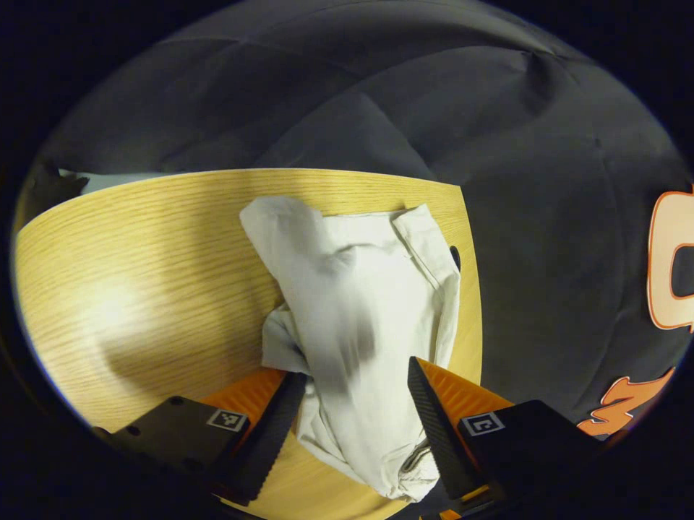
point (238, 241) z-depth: 11.4 centimetres.
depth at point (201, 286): 10.0 centimetres.
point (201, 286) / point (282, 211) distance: 6.2 centimetres.
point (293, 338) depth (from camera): 11.3 centimetres.
